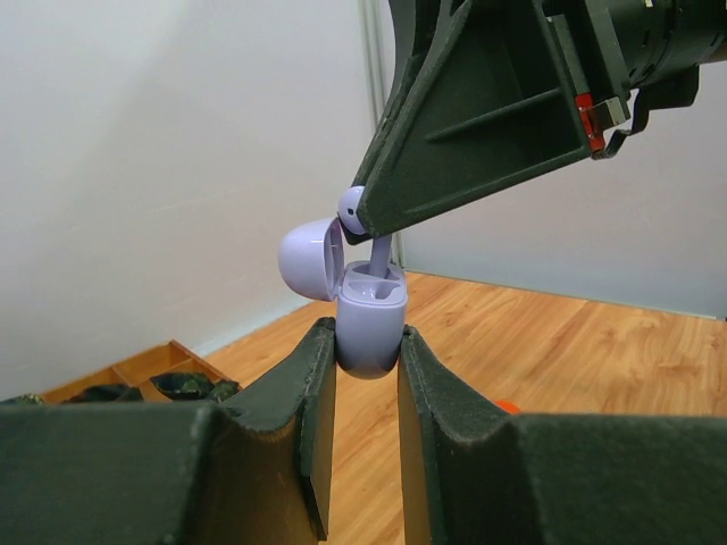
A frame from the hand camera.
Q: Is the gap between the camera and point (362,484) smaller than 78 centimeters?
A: yes
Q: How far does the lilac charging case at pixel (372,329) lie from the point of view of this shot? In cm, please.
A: 12.0 centimeters
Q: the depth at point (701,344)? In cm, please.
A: 56.9 centimeters
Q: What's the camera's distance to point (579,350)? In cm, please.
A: 59.2 centimeters
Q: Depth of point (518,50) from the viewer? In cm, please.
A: 15.0 centimeters
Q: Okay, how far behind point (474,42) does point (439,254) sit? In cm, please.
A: 86.7 centimeters
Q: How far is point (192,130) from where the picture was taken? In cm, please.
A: 67.5 centimeters
